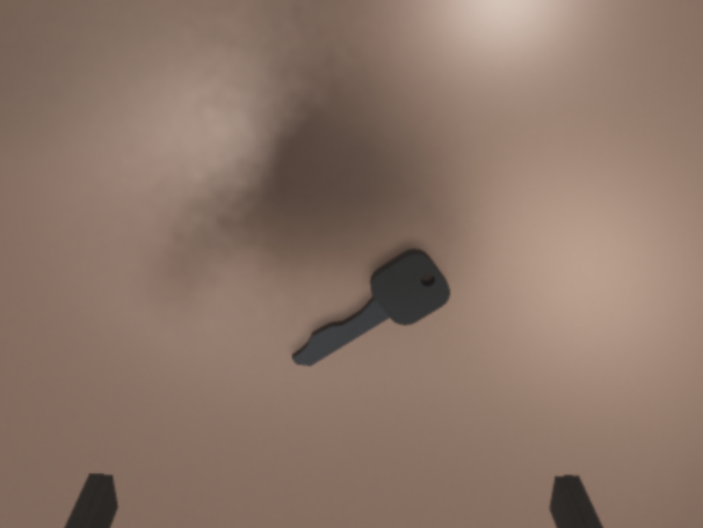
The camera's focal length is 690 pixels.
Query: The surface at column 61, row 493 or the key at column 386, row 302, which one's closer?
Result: key at column 386, row 302
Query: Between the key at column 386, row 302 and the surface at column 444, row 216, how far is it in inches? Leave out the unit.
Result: 1.1
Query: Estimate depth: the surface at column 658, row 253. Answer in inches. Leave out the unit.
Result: 7.7
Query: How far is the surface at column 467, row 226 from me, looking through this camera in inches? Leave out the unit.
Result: 7.5
